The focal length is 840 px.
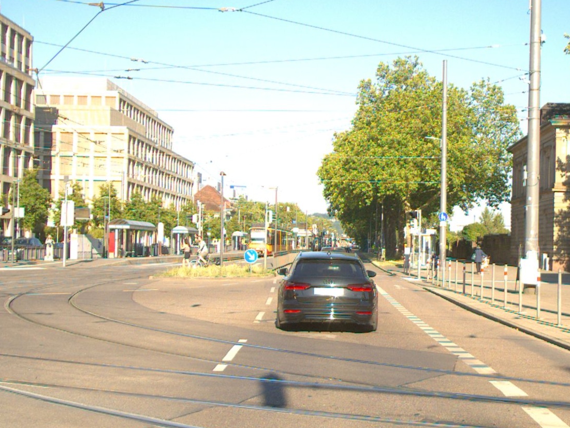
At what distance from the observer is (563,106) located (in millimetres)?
61791

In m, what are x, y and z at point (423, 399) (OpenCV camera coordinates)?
(1.37, 1.76, 8.19)

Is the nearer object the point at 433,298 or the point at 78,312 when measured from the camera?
the point at 78,312

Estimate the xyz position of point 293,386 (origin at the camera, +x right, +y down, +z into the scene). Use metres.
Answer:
(0.10, 1.78, 9.06)

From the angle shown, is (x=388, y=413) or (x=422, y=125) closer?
(x=388, y=413)

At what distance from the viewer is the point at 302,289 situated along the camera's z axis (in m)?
14.5

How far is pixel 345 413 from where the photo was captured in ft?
24.9

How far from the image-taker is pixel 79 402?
8.08 metres

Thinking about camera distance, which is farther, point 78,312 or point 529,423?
point 78,312

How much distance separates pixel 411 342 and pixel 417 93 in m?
61.4

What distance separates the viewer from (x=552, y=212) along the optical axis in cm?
5626

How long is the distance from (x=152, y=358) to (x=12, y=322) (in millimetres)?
6098

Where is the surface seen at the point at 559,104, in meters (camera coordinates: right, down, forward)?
(20.83, -7.96, 62.08)

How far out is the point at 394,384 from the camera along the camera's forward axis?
9246mm

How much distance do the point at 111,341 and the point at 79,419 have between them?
6189 mm

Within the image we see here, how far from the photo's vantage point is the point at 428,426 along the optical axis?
7.09 metres

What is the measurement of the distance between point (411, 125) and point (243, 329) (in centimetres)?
5903

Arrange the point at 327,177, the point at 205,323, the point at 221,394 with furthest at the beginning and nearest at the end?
the point at 327,177 > the point at 205,323 > the point at 221,394

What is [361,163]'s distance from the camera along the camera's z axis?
250ft

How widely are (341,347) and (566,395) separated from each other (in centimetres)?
454

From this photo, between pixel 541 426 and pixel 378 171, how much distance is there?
209 ft

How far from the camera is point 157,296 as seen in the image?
25.6m

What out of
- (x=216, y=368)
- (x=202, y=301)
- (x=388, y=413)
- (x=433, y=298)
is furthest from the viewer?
(x=433, y=298)
